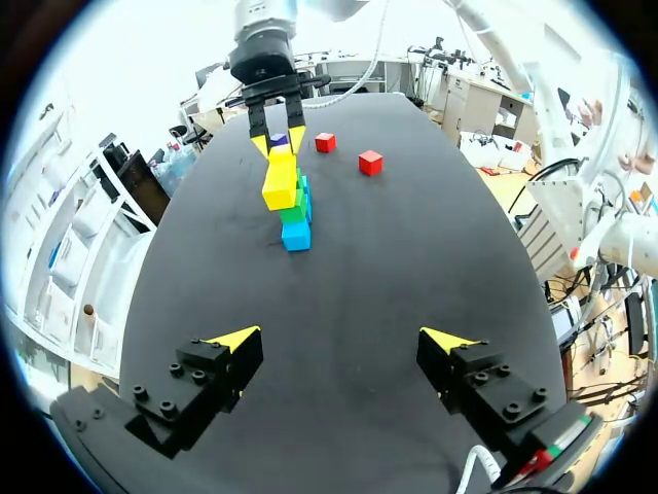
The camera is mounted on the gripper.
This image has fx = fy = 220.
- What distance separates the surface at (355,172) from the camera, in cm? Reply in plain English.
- The distance between the lens and the surface at (355,172) is 36.9 cm.
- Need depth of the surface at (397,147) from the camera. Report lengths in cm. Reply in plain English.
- The distance from the camera to the surface at (397,147) is 41.3 cm.
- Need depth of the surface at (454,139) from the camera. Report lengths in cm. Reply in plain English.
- The z-distance from the camera to the surface at (454,139) is 169.1 cm.
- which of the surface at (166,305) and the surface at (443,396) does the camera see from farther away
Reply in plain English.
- From the camera's viewpoint, the farther of the surface at (166,305) and the surface at (443,396) is the surface at (166,305).
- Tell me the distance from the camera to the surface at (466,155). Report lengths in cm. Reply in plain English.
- The image puts the surface at (466,155) at a depth of 155.4 cm.
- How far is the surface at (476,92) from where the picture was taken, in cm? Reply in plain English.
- From where the picture was taken, the surface at (476,92) is about 119.0 cm away.
